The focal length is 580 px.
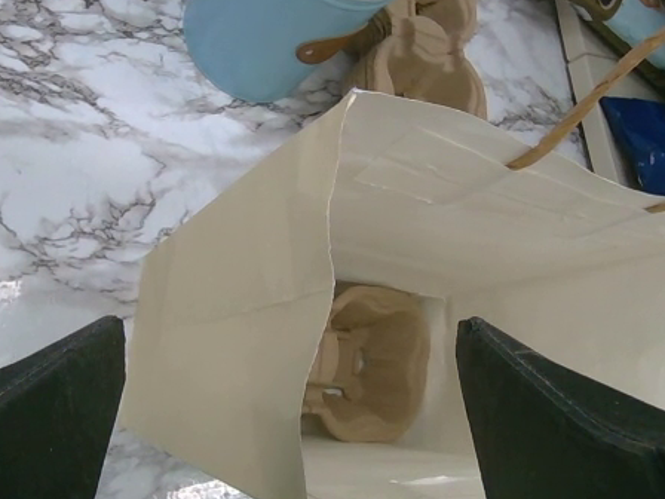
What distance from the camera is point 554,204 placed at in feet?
0.75

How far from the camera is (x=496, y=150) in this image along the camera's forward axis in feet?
0.63

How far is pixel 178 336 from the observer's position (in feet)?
0.84

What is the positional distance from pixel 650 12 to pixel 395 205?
555 mm

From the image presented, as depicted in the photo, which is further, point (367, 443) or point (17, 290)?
point (367, 443)

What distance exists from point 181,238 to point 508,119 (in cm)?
42.3

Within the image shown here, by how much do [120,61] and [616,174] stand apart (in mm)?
495

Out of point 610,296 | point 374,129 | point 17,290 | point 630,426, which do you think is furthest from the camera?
point 17,290

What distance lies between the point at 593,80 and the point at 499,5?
0.13 m

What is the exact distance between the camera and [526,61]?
2.056ft

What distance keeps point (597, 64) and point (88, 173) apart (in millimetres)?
544

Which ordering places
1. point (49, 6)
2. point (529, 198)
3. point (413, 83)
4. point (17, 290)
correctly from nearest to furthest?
1. point (529, 198)
2. point (17, 290)
3. point (49, 6)
4. point (413, 83)

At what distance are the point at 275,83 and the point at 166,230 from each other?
133mm

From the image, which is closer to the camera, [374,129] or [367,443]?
[374,129]

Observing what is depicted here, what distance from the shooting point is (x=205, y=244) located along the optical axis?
0.24m

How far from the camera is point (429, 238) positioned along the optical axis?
0.940 feet

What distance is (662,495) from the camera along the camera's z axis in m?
0.06

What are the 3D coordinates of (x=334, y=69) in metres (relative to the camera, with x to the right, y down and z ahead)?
(0.002, -0.153, 0.495)

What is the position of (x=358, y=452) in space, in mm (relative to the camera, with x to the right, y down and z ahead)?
(15, 121, 347)

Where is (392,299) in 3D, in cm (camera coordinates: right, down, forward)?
(4.2, 3.5, 41.0)

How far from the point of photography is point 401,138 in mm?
184

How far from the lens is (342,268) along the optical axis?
1.159 ft

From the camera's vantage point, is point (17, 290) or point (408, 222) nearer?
point (408, 222)
